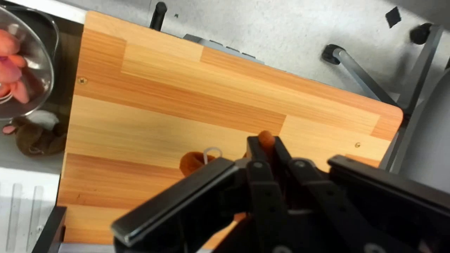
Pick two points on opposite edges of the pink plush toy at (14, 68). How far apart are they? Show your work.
Real size ≈ 6.4 cm
Endpoints: (14, 37), (14, 98)
Apparent size = 98 - 37 = 61 px
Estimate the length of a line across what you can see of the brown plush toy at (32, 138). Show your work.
Real size ≈ 3.3 cm
Endpoints: (29, 156), (36, 124)
Apparent size = sqrt((36 - 29)^2 + (156 - 124)^2) = 33 px
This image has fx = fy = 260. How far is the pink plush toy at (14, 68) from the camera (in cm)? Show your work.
Depth = focal length * real size / apparent size = 260 * 6.4 / 61 = 27.3 cm
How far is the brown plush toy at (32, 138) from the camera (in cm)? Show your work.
Depth = focal length * real size / apparent size = 260 * 3.3 / 33 = 26.0 cm
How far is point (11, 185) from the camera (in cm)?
25.4
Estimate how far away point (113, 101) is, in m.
0.247
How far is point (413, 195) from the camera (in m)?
0.095
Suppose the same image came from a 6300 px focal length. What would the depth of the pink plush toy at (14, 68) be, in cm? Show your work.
Depth = focal length * real size / apparent size = 6300 * 6.4 / 61 = 661.0 cm
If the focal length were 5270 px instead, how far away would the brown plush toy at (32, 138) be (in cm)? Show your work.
Depth = focal length * real size / apparent size = 5270 * 3.3 / 33 = 527.0 cm
